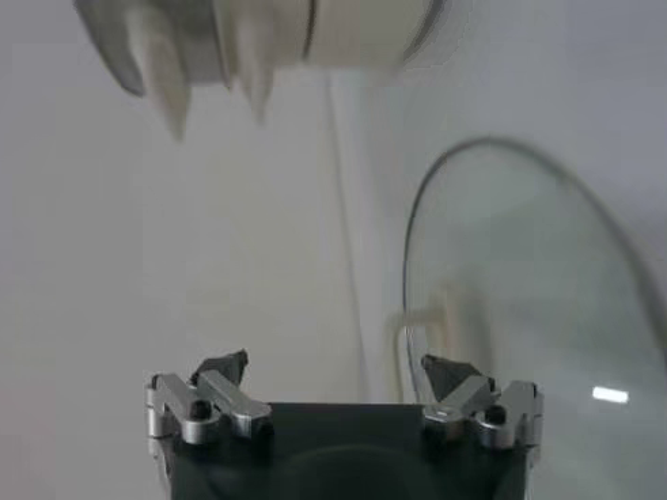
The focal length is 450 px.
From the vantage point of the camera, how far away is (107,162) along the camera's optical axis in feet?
1.97

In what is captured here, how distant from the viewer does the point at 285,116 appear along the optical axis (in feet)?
2.12

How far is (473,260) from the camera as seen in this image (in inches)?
12.76

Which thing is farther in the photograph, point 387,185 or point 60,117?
point 60,117

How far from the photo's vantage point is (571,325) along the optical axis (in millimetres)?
238

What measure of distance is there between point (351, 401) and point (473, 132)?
1.509 feet

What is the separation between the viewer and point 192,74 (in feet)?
0.90

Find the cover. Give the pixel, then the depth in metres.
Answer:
[534, 313], 0.266 metres

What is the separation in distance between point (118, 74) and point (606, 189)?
0.27 meters

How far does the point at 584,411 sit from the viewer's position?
23.6cm

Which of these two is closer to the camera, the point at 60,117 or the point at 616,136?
the point at 616,136

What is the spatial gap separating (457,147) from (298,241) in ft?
1.16

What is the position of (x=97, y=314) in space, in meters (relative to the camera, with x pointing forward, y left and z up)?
(0.590, 0.320, -0.087)

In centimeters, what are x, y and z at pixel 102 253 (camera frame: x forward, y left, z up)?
(59.4, 31.4, -0.5)

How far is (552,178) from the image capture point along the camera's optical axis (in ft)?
0.78

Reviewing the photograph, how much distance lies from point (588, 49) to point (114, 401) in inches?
25.03

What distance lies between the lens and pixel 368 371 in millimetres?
630

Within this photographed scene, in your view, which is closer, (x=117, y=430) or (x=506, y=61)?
(x=506, y=61)
